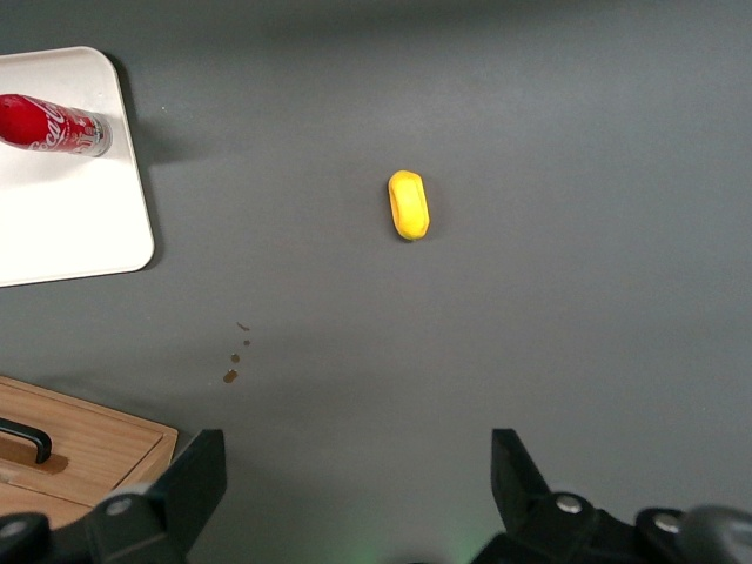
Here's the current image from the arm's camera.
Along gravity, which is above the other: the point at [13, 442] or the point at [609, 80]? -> The point at [13, 442].
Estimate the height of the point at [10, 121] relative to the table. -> 14 cm.
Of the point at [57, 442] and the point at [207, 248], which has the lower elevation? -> The point at [207, 248].
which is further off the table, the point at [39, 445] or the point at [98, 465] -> The point at [39, 445].
